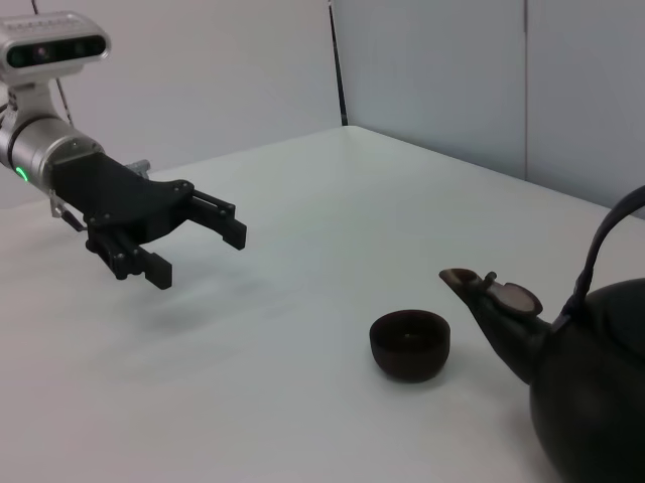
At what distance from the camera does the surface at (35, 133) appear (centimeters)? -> 48.0 cm.
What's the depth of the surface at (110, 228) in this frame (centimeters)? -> 42.7 cm.
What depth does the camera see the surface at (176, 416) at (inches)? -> 15.2 in.
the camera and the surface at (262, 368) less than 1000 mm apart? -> Yes.
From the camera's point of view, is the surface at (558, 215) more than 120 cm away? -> No.
